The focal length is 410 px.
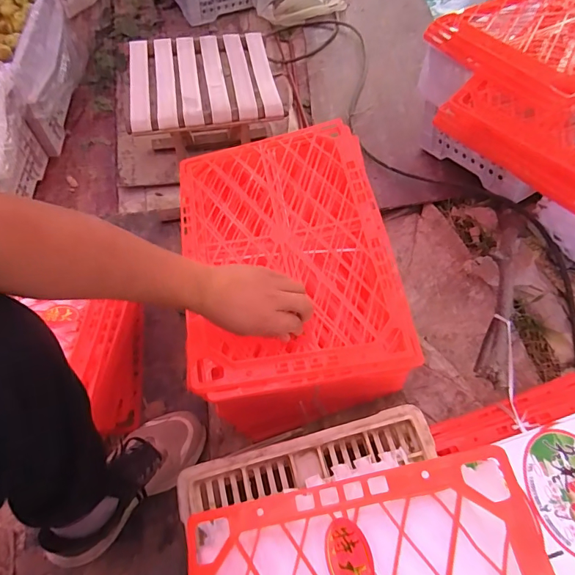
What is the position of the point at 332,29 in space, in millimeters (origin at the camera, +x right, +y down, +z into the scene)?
(144, -823, 1317)

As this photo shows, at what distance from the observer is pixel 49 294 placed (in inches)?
15.01

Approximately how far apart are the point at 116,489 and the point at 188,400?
8.72 inches

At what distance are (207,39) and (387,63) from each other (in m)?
0.542

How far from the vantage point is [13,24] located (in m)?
1.025

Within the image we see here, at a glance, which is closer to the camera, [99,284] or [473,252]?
[99,284]

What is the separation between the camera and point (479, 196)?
871 millimetres

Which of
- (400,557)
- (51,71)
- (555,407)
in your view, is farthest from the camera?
(51,71)

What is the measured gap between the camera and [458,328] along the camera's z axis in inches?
31.03

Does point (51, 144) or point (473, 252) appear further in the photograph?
point (51, 144)

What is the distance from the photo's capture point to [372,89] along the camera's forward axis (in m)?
1.131

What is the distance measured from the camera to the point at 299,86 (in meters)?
1.241

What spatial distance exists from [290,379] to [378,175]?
635 millimetres

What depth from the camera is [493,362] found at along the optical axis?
0.548 meters

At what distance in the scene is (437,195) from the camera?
0.902 metres

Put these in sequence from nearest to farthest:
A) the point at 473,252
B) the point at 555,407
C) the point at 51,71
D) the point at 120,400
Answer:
the point at 555,407
the point at 120,400
the point at 473,252
the point at 51,71

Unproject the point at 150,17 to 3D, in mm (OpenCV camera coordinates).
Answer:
(-485, -958, 1461)

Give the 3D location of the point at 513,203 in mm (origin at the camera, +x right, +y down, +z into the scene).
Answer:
(451, -168, 824)

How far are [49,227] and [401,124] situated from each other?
0.896m

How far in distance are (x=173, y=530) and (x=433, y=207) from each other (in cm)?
79.6

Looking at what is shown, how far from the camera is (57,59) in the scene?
1.096m

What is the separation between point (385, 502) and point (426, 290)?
0.571 meters

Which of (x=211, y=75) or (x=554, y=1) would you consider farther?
(x=211, y=75)
